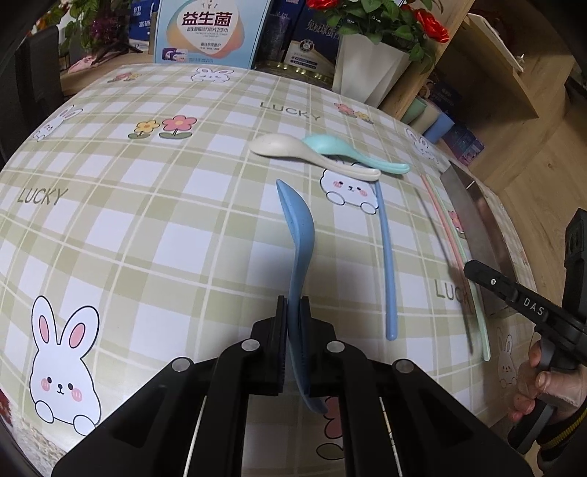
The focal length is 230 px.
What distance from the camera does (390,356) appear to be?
14.6cm

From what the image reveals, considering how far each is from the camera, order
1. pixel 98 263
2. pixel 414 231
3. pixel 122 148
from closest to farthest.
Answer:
pixel 98 263, pixel 122 148, pixel 414 231

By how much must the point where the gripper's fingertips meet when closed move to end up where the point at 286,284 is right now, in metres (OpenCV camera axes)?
(-0.003, -0.007, 0.023)

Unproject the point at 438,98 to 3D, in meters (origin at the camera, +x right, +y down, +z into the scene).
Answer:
(0.529, -0.525, 0.562)

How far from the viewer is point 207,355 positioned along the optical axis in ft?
0.373

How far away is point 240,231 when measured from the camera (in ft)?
0.538

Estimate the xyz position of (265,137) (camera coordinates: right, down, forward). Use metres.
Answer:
(-0.027, -0.108, 0.212)

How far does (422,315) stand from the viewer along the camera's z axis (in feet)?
0.573

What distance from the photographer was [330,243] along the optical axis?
184 millimetres

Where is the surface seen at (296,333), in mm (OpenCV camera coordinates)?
(3, 45, 109)

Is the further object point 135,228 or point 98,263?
point 135,228

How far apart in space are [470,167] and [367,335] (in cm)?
80.5

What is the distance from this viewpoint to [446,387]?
0.141 m

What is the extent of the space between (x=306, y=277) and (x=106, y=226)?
15.9cm

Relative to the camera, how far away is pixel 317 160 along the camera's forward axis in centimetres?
22.8

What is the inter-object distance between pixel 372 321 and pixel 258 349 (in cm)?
11.1

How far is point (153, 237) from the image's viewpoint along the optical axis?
139 millimetres

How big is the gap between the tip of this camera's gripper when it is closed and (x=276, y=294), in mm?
20

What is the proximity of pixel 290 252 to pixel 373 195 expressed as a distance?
0.131 meters

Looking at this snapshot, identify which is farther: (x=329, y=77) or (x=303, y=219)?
(x=329, y=77)

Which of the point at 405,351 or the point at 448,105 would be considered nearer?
the point at 405,351

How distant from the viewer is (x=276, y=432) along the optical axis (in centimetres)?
9.9

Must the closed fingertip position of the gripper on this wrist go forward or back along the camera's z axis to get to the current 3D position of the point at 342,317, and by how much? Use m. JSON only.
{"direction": "forward", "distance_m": 0.022}

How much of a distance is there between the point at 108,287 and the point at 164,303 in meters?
0.044

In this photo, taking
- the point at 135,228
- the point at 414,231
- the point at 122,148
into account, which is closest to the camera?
the point at 135,228

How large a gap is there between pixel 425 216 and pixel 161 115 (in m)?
0.360

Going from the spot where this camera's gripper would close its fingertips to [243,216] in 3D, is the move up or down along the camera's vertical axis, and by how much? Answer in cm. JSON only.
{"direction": "up", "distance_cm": 5.6}
